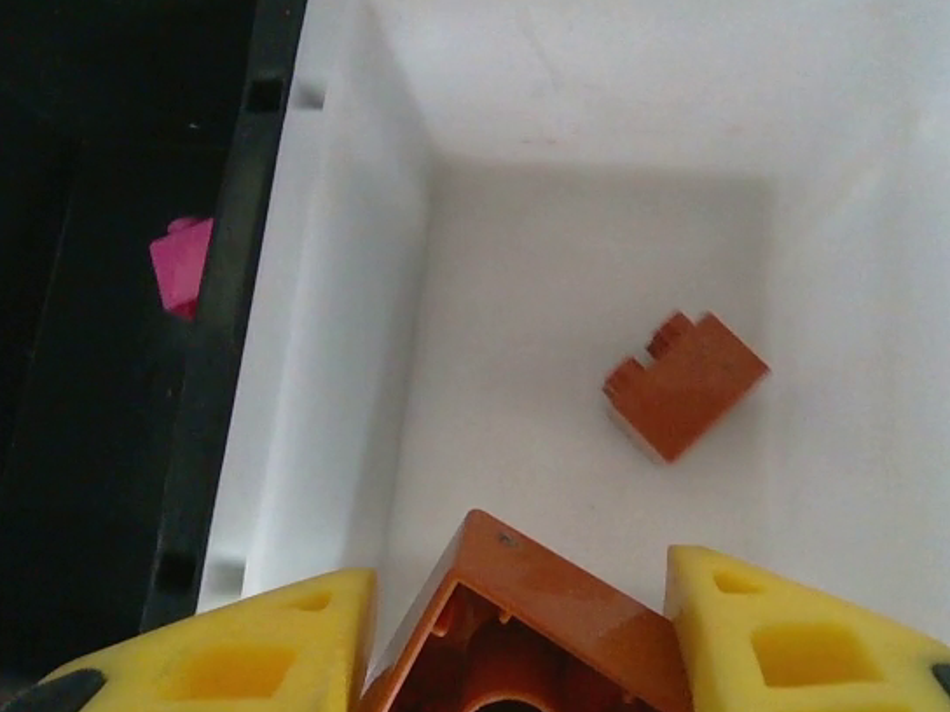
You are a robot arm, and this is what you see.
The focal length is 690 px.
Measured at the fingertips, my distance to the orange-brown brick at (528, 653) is 18 mm.
